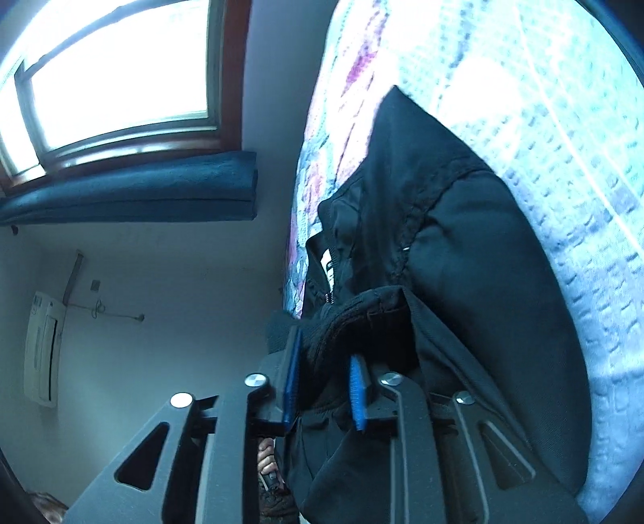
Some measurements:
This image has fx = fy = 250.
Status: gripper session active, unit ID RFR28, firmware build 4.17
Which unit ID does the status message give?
RFR28
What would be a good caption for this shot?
A gripper reaches for a black garment on a light blue bedcover.
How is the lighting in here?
Bright daylight blows out the window, while the black fabric stays quite dark.
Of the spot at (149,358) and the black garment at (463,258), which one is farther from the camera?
The spot at (149,358).
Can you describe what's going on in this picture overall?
A dark gripper with blue pads on its jaws is at a black garment lying on a bed-like surface with a light blue, patterned cover. The view is turned sideways, with a window, a rolled-up dark blue shade and a white wall-mounted unit in the background. Part of someone's hand shows near the bottom.
